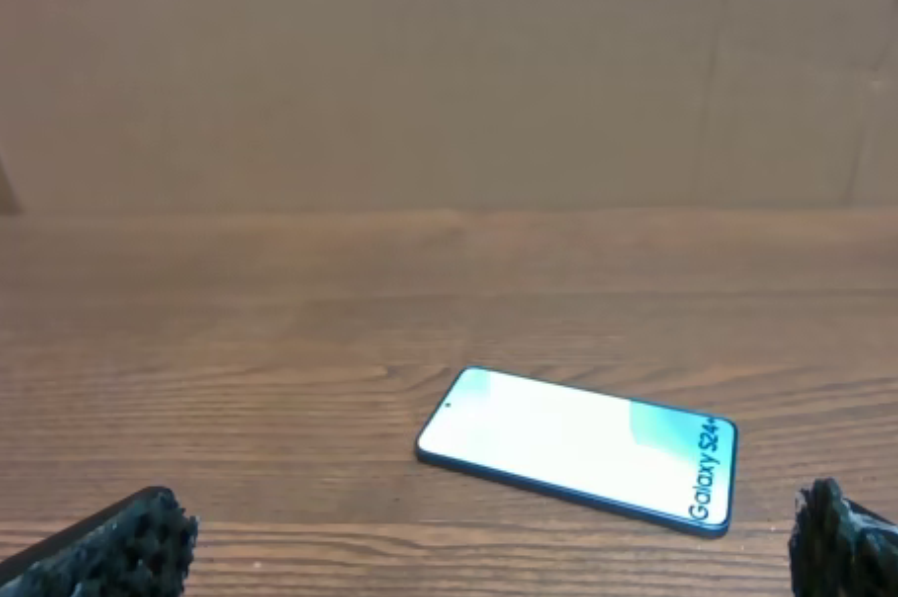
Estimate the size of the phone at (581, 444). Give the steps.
Actual size ≈ 15.5 cm
Endpoints: (438, 408), (732, 482)
Size in the image = √((732 - 438)² + (482 - 408)²) = 303 px
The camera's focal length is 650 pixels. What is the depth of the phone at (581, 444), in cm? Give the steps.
Depth = focal length · actual size / size in the image = 650 · 15.5 / 303 = 33.3 cm
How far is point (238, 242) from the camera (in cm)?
57.1
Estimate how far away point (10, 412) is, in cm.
37.7
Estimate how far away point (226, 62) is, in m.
0.567
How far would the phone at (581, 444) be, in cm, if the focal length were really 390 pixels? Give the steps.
Depth = focal length · actual size / size in the image = 390 · 15.5 / 303 = 20.0 cm
